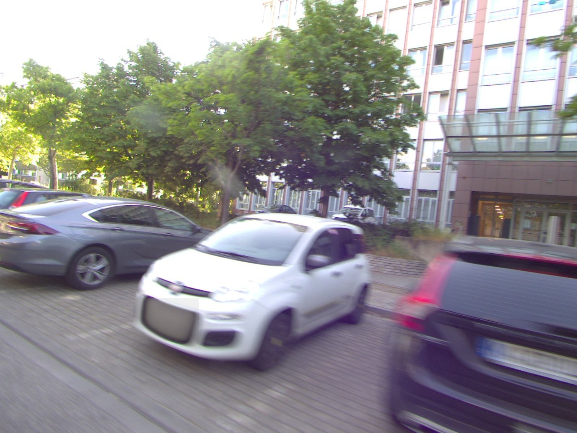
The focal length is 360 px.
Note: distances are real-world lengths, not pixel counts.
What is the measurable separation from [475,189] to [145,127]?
1636 centimetres

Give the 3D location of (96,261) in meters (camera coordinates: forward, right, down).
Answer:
(6.07, -3.17, 0.72)

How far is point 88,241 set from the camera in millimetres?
5697

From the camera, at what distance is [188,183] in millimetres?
20100

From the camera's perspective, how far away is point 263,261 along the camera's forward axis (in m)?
3.82

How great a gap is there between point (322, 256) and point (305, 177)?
13.0 metres

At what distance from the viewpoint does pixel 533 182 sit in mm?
16783

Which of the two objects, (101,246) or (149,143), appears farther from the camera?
(149,143)

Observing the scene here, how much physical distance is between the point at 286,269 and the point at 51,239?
3.78m

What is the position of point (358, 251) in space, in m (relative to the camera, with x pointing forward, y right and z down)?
(5.26, 1.05, 0.50)

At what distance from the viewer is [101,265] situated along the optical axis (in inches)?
231

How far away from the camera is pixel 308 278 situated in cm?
394

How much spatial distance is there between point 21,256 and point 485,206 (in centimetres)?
2626

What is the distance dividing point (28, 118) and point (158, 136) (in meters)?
7.08

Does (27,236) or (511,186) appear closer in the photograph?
(27,236)

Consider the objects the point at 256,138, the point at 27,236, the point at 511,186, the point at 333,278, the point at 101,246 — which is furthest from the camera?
the point at 511,186

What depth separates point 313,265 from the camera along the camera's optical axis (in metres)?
3.91

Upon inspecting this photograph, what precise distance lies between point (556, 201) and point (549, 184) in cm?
193

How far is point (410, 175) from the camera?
25.4 meters

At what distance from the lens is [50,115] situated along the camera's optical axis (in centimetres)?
1850

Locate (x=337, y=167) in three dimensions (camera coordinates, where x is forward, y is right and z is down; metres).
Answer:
(13.05, 1.83, -1.73)

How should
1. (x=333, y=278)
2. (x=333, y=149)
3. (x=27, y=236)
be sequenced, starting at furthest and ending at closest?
(x=333, y=149), (x=27, y=236), (x=333, y=278)

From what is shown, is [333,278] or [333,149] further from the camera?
[333,149]
